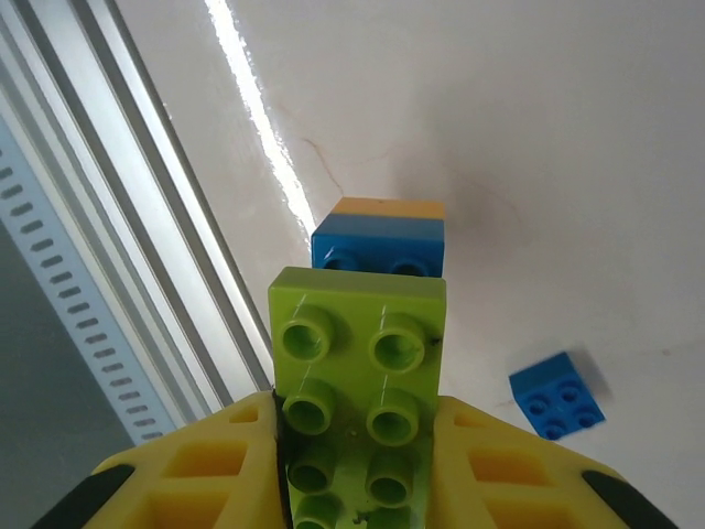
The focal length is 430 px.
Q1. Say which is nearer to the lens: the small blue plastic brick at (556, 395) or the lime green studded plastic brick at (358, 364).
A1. the lime green studded plastic brick

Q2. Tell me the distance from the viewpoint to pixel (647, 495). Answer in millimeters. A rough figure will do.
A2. 234 millimetres

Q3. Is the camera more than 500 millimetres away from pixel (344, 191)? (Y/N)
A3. N

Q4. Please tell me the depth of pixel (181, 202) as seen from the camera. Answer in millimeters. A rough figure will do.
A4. 230 millimetres

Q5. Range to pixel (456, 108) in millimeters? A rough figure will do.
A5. 188 millimetres

